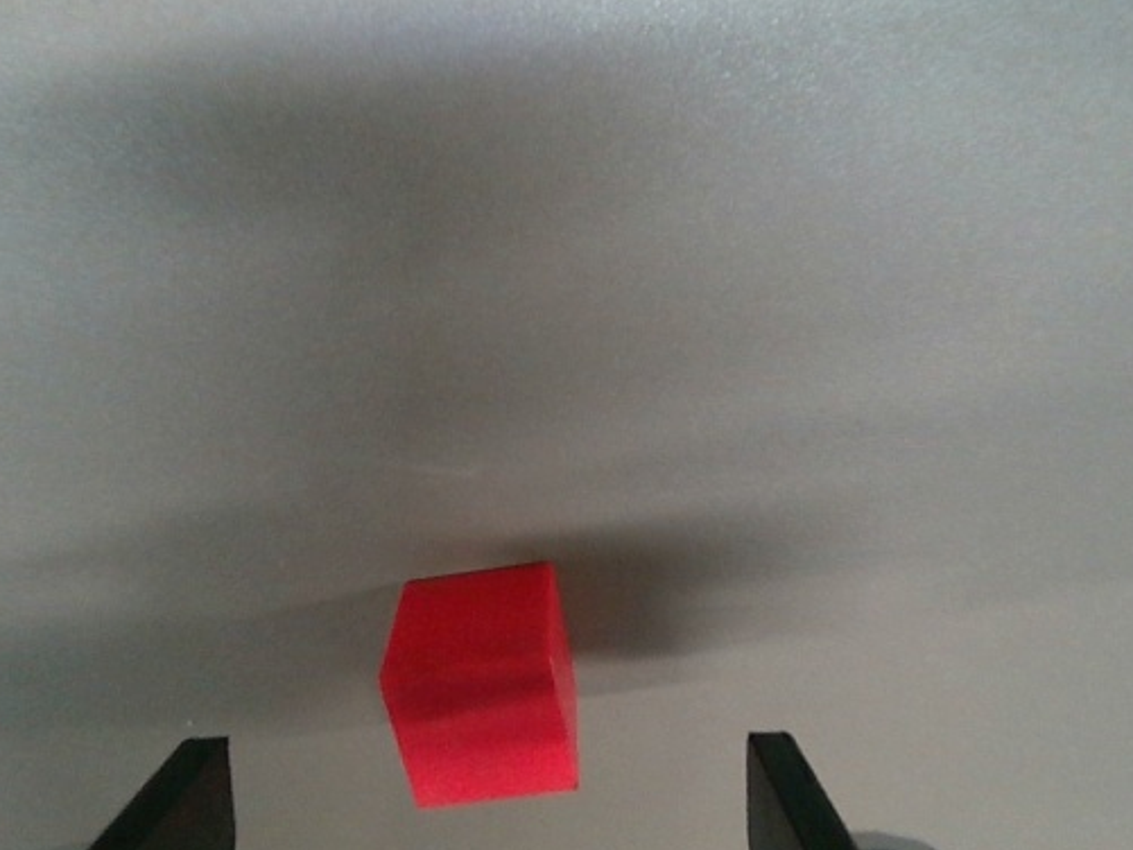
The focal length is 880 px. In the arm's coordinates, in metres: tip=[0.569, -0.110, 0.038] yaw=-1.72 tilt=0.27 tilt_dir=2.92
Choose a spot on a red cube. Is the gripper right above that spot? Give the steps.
Red cube: at (480, 695)
Going straight down, the gripper lands at: (494, 709)
Gap right in the picture: about -0.003 m
Gap up in the picture: about 0.004 m
Picture right, in the arm's axes = (cos(yaw), sin(yaw)) = (cos(-1.72), sin(-1.72)) = (-0.149, -0.989)
Picture up, in the arm's axes = (-sin(yaw), cos(yaw)) = (0.989, -0.149)
Move = gap right * picture right + gap up * picture up = -0.003 * (-0.149, -0.989) + 0.004 * (0.989, -0.149) = (0.004, 0.002) m
Target = tip + move = (0.569, -0.110) + (0.004, 0.002) = (0.573, -0.108) m
Distance to move = sqrt(0.004^2 + 0.002^2) = 0.004 m
Lined up (within 0.02 m)? 0.004 < 0.02, so yes
